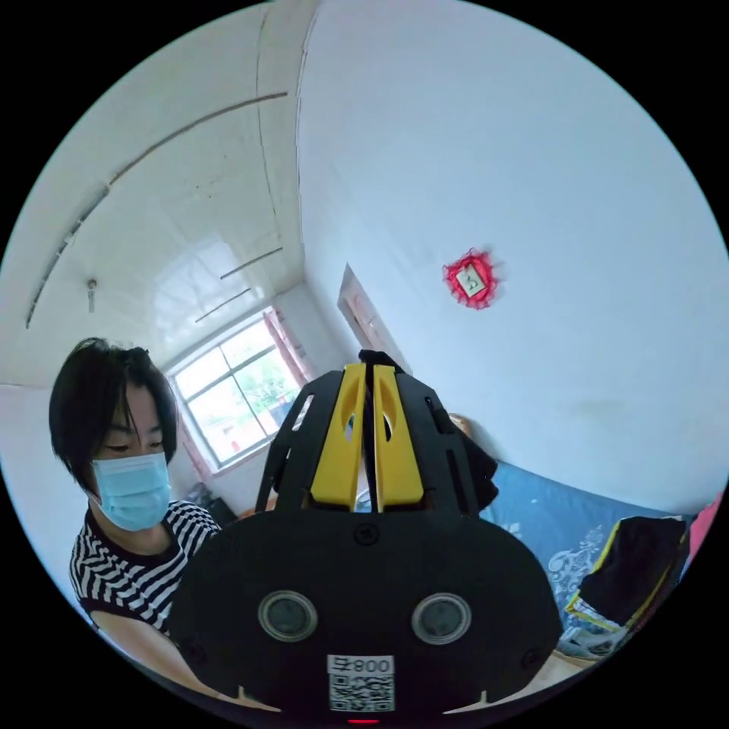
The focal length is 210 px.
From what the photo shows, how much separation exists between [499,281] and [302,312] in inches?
133.59

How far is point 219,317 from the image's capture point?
3.063 metres

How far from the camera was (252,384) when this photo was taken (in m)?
3.521

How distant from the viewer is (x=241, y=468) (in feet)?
10.196

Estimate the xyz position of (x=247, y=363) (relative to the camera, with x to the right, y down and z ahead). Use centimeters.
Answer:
(-214.7, -13.3, 353.5)

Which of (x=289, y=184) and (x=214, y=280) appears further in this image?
(x=214, y=280)

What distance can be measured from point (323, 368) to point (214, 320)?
209.3cm

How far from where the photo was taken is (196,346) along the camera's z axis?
10.537 feet

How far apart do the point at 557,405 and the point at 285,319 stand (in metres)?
3.735

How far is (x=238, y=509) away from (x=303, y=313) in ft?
12.329

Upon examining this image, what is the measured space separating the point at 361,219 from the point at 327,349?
2.551 m

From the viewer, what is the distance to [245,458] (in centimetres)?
316.1

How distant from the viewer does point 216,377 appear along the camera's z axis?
3.391 m

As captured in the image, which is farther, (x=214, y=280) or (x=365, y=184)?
(x=214, y=280)

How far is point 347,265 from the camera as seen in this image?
1.759 m

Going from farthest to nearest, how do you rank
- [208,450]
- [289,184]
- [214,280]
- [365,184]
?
[208,450] > [214,280] > [289,184] > [365,184]

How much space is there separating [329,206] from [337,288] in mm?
1025

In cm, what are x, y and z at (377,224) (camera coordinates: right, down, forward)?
(6.7, -84.8, 107.4)

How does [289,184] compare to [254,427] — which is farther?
[254,427]

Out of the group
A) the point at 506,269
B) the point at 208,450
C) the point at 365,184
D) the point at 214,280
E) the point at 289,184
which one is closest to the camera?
the point at 506,269

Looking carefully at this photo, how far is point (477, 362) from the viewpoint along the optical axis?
39.18 inches

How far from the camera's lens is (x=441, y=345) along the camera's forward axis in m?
1.199

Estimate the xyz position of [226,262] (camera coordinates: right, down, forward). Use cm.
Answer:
(-170.1, -131.7, 208.3)
